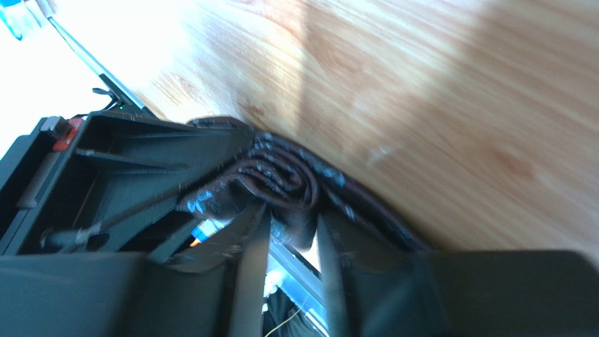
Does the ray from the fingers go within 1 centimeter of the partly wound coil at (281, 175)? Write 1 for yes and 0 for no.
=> 0
